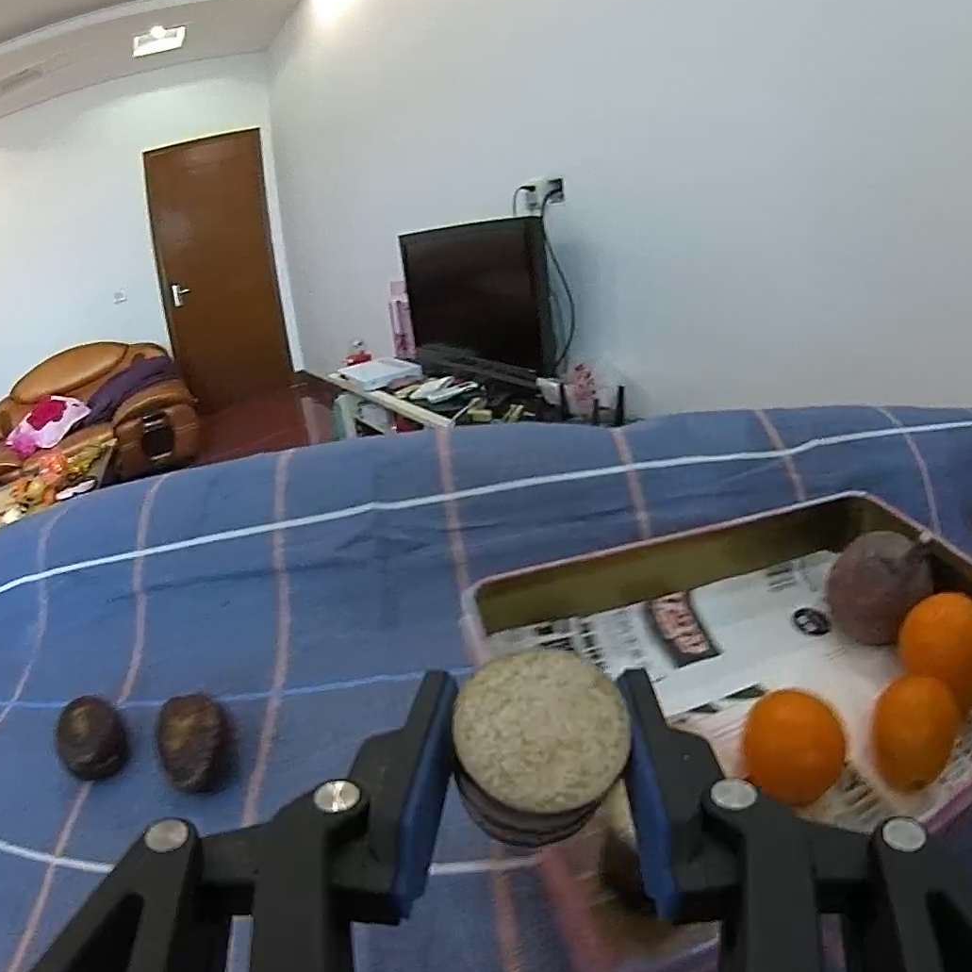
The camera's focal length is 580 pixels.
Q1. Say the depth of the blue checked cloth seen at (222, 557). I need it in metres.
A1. The blue checked cloth seen at (222, 557) sits about 0.265 metres away.

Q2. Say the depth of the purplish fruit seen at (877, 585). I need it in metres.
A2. The purplish fruit seen at (877, 585) sits about 0.203 metres away.

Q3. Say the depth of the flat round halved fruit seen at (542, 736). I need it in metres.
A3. The flat round halved fruit seen at (542, 736) sits about 0.096 metres away.

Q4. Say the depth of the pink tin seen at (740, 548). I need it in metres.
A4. The pink tin seen at (740, 548) sits about 0.247 metres away.

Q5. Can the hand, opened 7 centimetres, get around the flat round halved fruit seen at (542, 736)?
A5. yes

